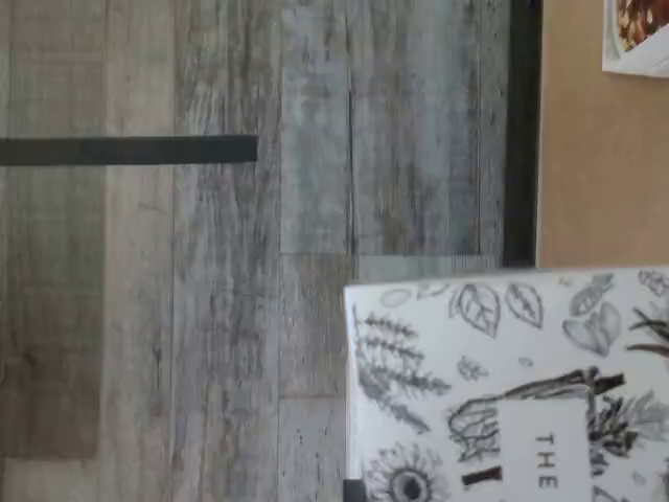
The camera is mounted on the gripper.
The spot at (157, 253) is at a depth of 16.7 inches.
The spot at (106, 120) is at a depth of 16.8 inches.
The spot at (119, 420) is at a depth of 16.6 inches.
The spot at (492, 24) is at a depth of 16.8 inches.
The spot at (142, 35) is at a depth of 16.8 inches.
